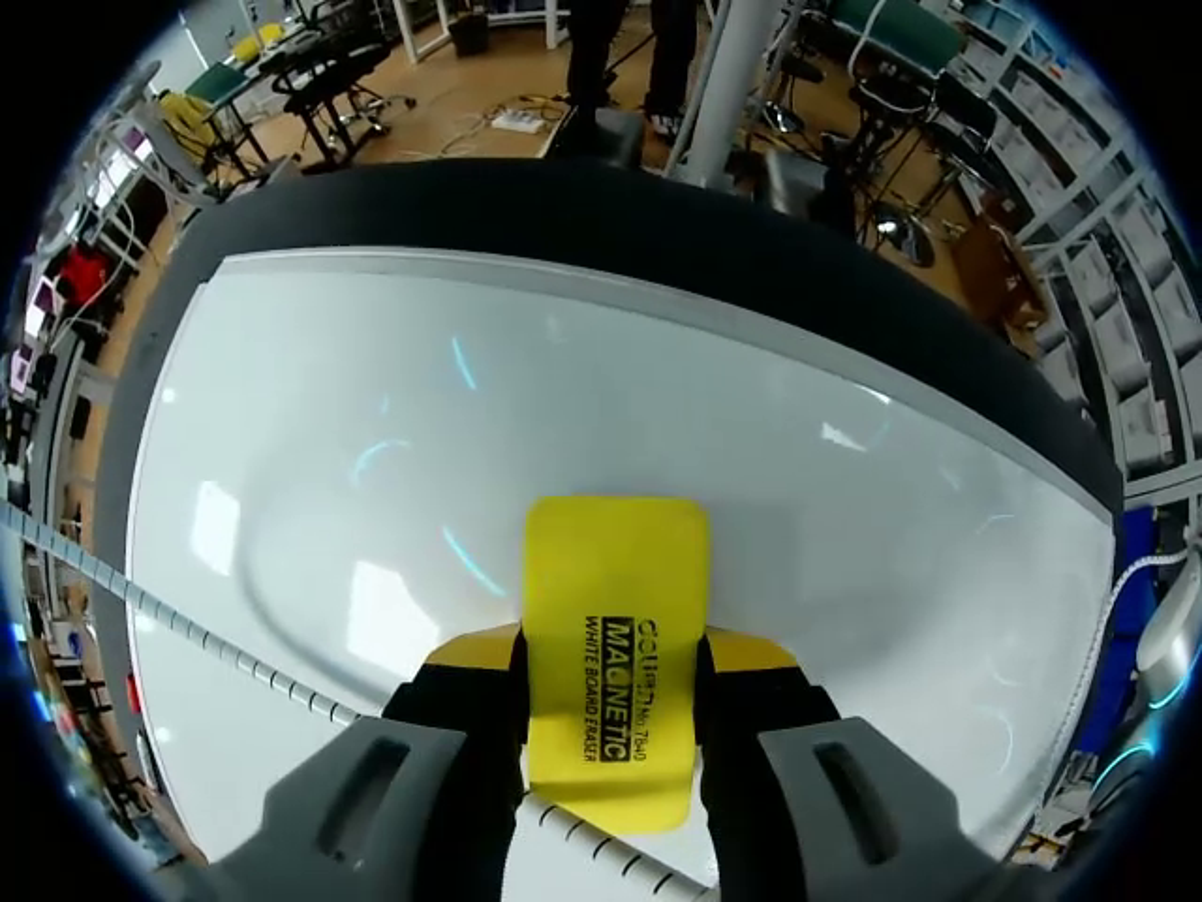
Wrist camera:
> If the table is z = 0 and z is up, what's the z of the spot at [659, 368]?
Its height is 0.0 centimetres.
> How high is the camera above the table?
The camera is at 12.9 centimetres.
